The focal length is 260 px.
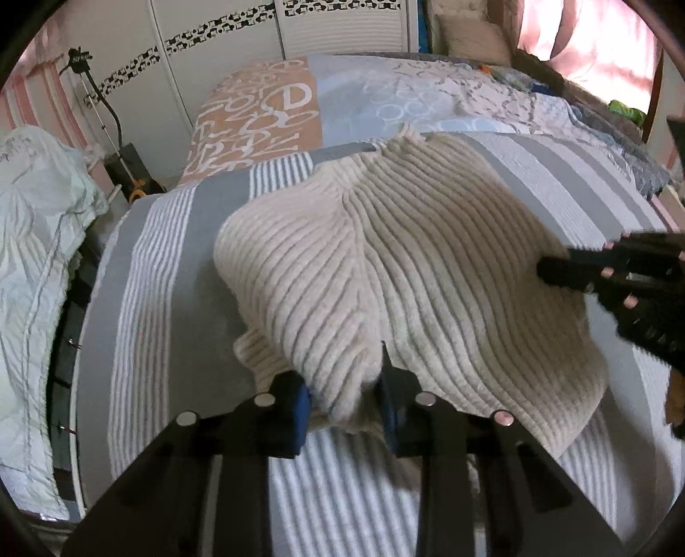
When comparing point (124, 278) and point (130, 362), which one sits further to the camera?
point (124, 278)

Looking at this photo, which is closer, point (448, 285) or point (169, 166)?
point (448, 285)

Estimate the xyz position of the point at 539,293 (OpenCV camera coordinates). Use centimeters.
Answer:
(12.2, 0.7, 13.0)

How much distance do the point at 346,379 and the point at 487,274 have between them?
10.2 centimetres

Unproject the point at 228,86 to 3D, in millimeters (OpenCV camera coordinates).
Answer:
(-603, -1030, 1009)

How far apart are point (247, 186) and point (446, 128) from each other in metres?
0.481

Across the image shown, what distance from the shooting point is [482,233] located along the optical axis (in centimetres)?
14.6

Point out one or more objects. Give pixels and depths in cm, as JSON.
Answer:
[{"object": "beige ribbed knit sweater", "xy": [411, 274], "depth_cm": 14.5}]

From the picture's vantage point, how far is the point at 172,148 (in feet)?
5.872

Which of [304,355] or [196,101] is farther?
[196,101]

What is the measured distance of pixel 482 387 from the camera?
120 mm

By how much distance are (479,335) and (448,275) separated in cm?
3.9

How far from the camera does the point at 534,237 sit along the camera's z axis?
138 mm

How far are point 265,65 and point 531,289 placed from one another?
71.60 inches

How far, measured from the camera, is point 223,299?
0.217 meters

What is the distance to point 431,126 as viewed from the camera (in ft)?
1.703

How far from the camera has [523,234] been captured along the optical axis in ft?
0.463

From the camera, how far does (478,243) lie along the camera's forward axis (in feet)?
0.474
